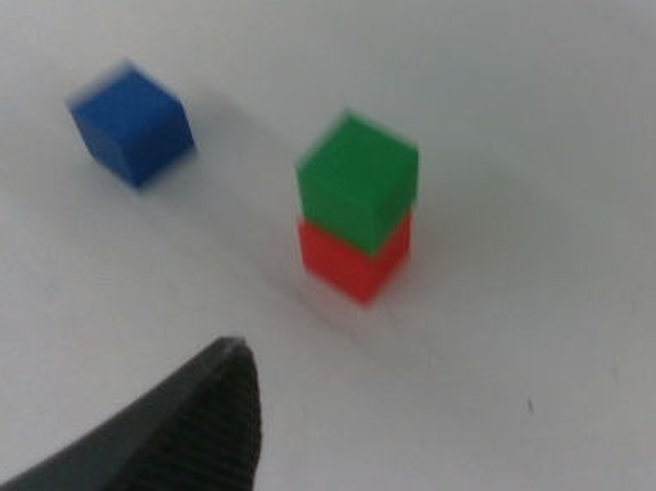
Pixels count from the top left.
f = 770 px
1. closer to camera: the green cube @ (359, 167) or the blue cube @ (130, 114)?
The green cube.
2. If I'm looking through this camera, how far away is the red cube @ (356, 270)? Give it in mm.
451 millimeters.
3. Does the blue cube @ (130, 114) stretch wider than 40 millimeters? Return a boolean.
True
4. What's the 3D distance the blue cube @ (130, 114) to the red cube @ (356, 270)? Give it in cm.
17.4 centimeters.
